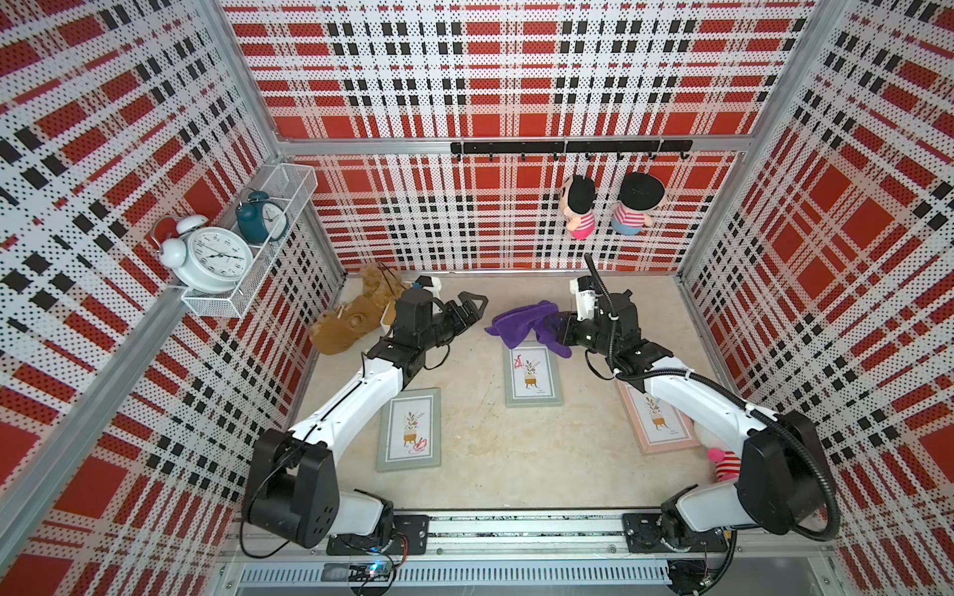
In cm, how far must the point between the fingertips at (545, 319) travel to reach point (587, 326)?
12.8
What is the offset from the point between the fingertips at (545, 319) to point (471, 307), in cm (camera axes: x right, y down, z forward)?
-16.3, -2.7, -10.3
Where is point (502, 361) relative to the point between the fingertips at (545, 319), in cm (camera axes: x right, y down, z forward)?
-9.9, 12.3, 18.5
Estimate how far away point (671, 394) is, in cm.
56.1
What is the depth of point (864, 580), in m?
0.673
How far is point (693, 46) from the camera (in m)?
0.770
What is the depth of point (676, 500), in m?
0.647
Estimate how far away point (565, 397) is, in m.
0.946
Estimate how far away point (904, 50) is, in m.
0.598
